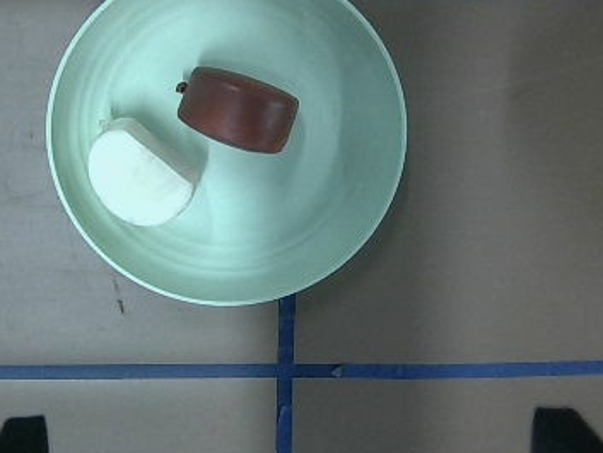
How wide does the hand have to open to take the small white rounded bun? About 6.1cm across.
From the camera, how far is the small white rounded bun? It's 43.3cm away.
